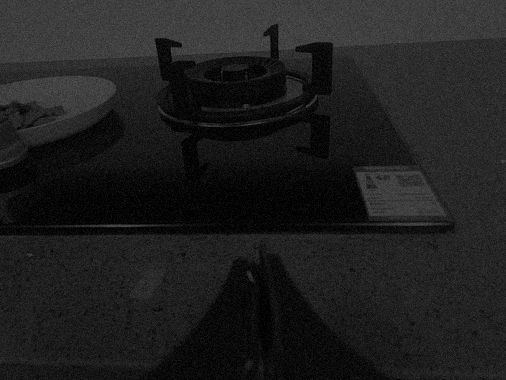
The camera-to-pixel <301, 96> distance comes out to 390 millimetres.
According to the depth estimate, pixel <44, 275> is 214 millimetres from the camera.
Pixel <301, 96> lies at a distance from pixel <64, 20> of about 515 millimetres.
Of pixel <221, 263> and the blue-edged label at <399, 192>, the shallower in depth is pixel <221, 263>.
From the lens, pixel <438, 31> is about 654 millimetres away.
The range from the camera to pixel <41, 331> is 181 millimetres.
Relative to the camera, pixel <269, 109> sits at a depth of 367 millimetres.
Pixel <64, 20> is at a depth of 685 millimetres.
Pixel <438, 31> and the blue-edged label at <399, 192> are 526 millimetres apart.
